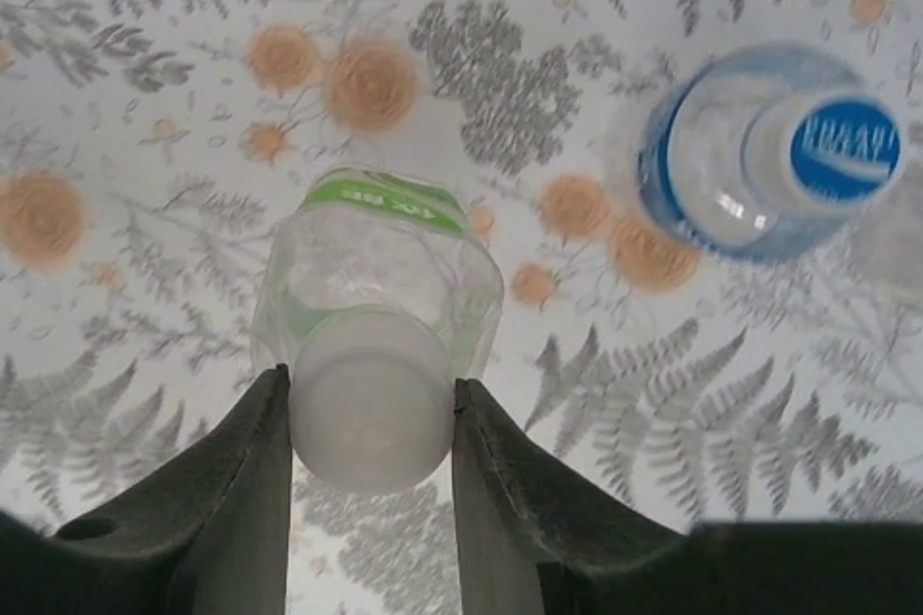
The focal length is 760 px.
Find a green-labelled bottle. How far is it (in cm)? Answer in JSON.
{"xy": [379, 270], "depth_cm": 16.6}
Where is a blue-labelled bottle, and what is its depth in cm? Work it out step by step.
Position in the image: (700, 191)
Opposite edges: (697, 75), (831, 236)
Size in pixels = √((831 - 697)² + (236 - 75)²) = 209 px
Actual size ≈ 6.0 cm
Distance = focal length · actual size / size in pixels = 760 · 6.0 / 209 = 21.8 cm
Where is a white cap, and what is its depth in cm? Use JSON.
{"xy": [374, 385], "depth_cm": 13.5}
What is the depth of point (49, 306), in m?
0.374
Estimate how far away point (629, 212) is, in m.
0.337
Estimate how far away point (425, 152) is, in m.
0.342
